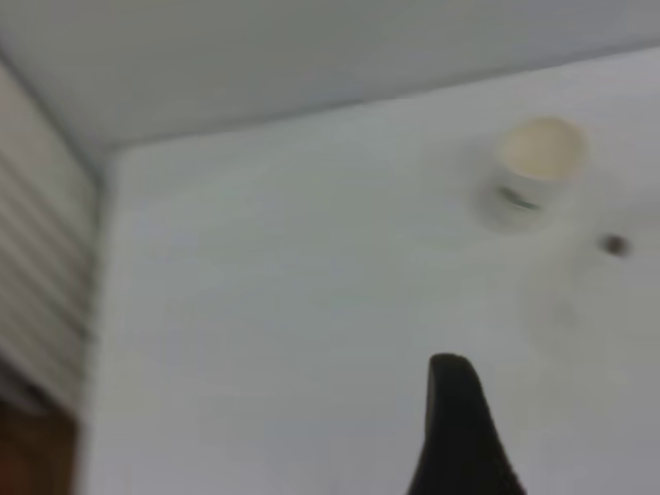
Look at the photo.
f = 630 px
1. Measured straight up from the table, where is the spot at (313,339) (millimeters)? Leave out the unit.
0
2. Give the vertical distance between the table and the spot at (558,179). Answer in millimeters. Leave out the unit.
108
